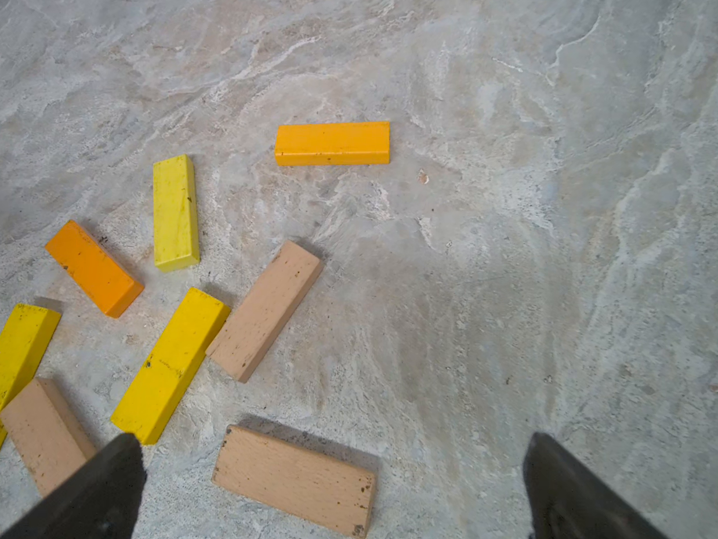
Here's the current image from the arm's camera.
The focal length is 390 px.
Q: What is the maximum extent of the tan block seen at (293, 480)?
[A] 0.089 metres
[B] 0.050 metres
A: A
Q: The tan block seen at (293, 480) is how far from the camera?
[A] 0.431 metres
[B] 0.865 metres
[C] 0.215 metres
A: C
